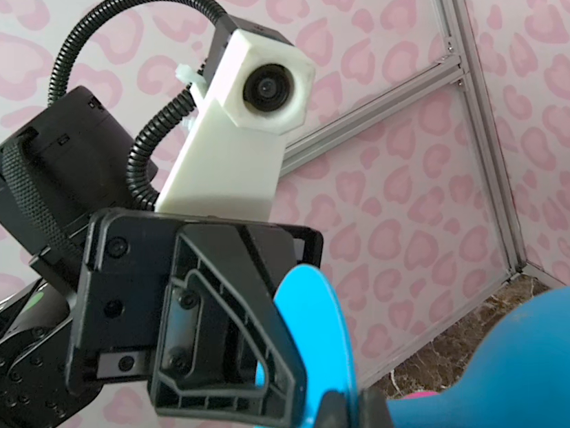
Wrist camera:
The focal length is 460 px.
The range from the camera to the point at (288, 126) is 7.6 in.
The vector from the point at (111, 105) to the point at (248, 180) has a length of 19.2 in.
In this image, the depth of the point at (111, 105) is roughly 24.6 in.
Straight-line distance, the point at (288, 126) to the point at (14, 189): 5.8 in.
